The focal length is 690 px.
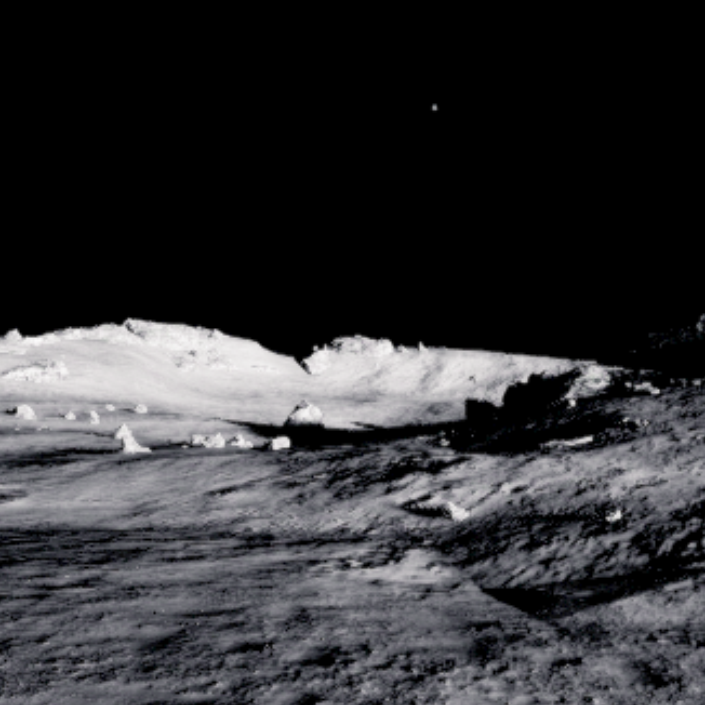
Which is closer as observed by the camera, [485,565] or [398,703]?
[398,703]

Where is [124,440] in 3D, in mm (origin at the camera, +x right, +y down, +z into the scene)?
(-13220, 5365, 39433)

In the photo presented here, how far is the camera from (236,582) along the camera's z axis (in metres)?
12.5

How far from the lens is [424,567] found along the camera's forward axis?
16188mm

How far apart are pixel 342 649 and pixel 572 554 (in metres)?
10.2

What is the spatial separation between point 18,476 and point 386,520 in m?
17.9

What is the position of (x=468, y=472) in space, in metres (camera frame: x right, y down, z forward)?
(4.71, 5.11, 27.87)

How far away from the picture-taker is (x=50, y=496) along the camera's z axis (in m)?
25.5

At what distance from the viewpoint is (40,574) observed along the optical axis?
1223 centimetres

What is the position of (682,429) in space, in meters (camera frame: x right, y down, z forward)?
(17.12, 4.32, 36.14)

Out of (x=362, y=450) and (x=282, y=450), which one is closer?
(x=362, y=450)

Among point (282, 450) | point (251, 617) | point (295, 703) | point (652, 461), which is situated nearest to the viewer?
point (295, 703)

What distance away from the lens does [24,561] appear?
1340cm

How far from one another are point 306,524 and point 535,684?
14431 millimetres

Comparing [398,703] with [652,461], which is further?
[652,461]

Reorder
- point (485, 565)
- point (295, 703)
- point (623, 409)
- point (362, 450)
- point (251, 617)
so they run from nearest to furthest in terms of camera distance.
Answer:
point (295, 703) < point (251, 617) < point (485, 565) < point (362, 450) < point (623, 409)

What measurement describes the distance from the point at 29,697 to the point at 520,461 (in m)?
25.6

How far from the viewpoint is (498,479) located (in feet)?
85.3

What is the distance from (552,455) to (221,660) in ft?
84.6

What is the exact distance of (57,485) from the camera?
91.0 feet

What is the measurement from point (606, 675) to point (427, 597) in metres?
5.11

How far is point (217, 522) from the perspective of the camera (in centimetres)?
2123

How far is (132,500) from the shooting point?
81.9 ft
